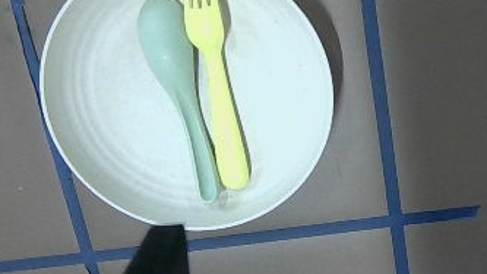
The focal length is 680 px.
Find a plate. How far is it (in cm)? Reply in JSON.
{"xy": [117, 131], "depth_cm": 48.6}
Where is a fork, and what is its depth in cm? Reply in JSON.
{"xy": [205, 28], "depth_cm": 45.0}
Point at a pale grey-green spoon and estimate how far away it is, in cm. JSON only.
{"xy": [165, 47], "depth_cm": 45.4}
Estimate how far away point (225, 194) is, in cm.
49.6
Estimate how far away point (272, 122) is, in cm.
48.4
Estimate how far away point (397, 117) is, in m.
0.484
